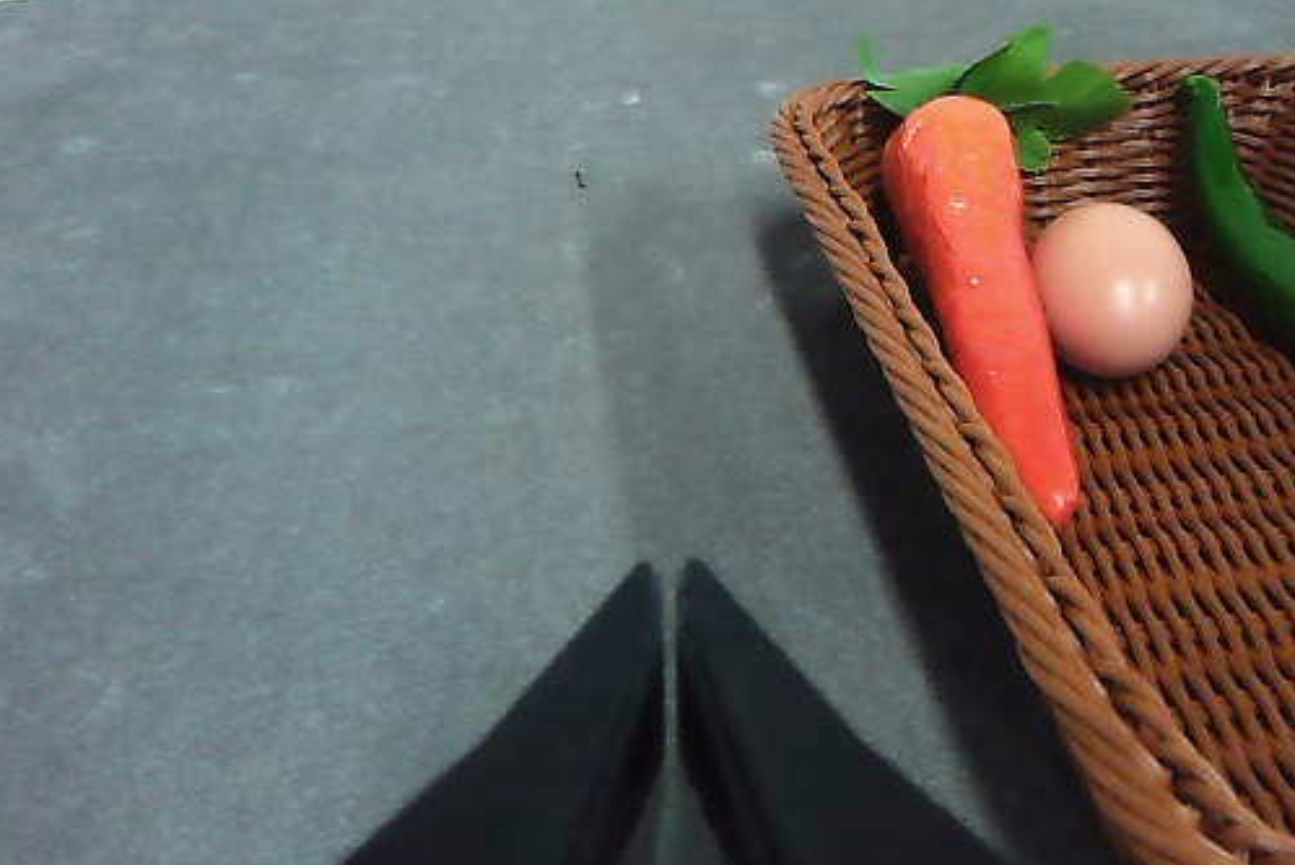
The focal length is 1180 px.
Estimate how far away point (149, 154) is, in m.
0.51
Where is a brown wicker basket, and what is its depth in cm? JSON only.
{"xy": [1249, 627], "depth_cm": 26.0}
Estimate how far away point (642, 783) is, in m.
0.10
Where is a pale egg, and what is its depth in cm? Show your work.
Position in the image: (1114, 284)
Edges: (1092, 205), (1139, 369)
Size in the image = sqrt((1139 - 1092)^2 + (369 - 205)^2) = 171 px
Physical size ≈ 5.0 cm
Distance = focal length * physical size / size in the image = 1180 * 5.0 / 171 = 34.5 cm
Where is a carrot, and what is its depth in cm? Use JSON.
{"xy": [948, 159], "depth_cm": 34.1}
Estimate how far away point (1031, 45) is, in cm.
38.0
